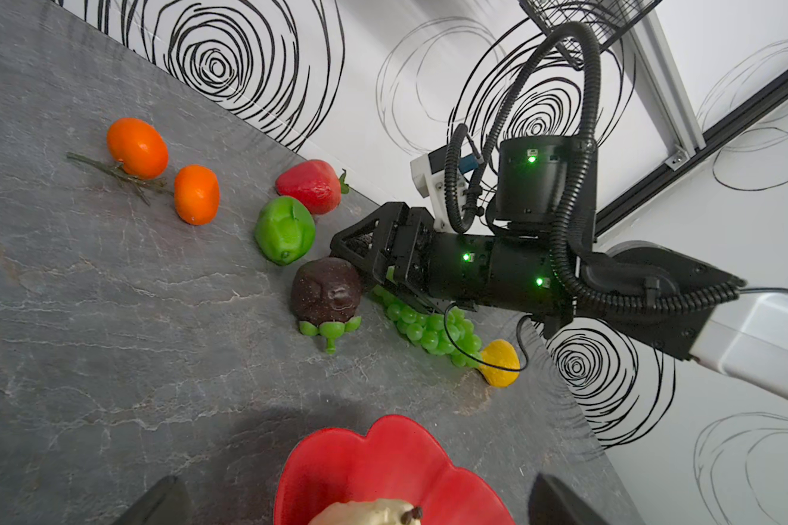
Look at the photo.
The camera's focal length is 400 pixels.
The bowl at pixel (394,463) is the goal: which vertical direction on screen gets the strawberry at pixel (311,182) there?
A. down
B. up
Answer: A.
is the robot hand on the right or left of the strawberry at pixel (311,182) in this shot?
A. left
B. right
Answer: B.
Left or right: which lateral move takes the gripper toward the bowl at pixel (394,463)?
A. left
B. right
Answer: B.
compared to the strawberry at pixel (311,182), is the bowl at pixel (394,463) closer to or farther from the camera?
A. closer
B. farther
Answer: A.
